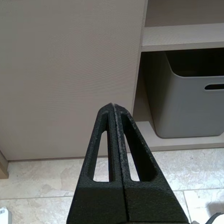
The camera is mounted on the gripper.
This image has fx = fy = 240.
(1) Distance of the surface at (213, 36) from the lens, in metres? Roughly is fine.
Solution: 0.53 m.
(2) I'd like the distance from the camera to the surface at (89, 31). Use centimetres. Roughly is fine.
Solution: 44 cm.
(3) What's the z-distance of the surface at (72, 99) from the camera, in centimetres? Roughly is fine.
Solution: 58 cm.
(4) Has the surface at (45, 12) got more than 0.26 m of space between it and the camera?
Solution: Yep.
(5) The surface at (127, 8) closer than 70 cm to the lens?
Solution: Yep.
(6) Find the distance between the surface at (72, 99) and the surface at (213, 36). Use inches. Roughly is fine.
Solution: 13 in.
